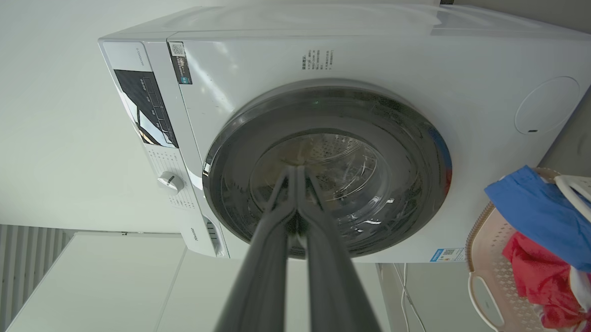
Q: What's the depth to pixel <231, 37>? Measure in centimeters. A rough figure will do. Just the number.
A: 36
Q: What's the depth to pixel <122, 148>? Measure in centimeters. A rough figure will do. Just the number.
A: 123
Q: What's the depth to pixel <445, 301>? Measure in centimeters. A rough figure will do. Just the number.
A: 91
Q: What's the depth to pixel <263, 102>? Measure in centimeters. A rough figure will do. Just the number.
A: 37
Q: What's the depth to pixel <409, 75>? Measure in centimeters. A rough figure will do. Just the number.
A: 39
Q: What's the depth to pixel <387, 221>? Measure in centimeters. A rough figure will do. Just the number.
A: 57
